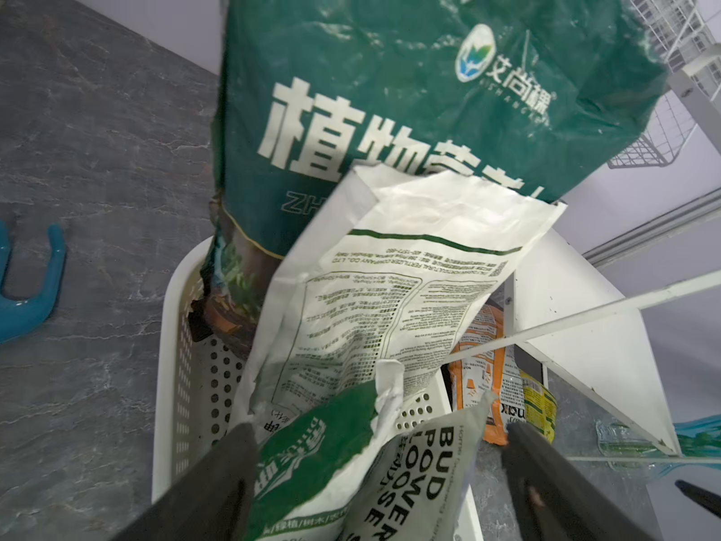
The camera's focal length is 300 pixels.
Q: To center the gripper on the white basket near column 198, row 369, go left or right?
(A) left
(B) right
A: A
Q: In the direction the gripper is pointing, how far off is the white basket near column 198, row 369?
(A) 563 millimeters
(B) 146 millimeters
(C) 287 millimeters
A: B
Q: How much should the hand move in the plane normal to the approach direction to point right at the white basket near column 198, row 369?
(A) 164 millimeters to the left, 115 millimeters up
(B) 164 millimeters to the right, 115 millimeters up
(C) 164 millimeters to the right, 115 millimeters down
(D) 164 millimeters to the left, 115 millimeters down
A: D
